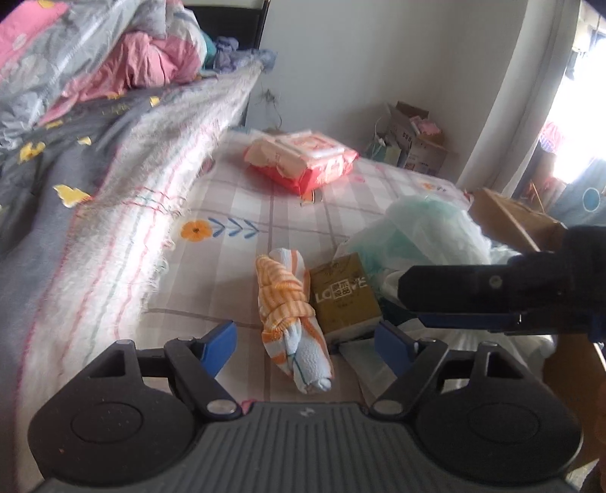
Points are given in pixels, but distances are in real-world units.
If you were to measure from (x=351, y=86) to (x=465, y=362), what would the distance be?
2.018 meters

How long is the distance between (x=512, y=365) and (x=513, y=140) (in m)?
1.944

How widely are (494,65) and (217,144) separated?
1.748m

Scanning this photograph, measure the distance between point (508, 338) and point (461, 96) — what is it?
1928 mm

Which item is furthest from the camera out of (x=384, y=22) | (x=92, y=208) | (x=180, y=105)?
(x=384, y=22)

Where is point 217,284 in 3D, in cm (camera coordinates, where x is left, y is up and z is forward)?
(8.5, -2.6, 26.1)

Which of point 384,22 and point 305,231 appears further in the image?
point 384,22

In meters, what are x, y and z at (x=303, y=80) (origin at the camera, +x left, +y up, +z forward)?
(0.014, 1.192, 1.623)

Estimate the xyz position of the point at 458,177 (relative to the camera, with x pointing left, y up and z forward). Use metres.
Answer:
(-0.979, 0.518, 1.577)

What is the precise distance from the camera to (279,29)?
135.2 centimetres

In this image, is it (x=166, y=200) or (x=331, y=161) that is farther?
(x=331, y=161)

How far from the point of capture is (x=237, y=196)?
37.5 cm

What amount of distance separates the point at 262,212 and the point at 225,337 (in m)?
0.263

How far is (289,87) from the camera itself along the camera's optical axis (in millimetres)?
1653

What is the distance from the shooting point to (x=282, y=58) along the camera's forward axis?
150.7 centimetres

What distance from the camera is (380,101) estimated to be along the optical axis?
1.745m

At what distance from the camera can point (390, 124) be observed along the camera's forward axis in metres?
1.819

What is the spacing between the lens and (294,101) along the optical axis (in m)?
1.730

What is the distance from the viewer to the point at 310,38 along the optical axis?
1.413 m

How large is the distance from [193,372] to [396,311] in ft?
0.652

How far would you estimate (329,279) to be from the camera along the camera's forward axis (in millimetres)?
264

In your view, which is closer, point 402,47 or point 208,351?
point 208,351

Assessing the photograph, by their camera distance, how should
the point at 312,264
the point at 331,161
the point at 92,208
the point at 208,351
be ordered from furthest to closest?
1. the point at 331,161
2. the point at 312,264
3. the point at 92,208
4. the point at 208,351
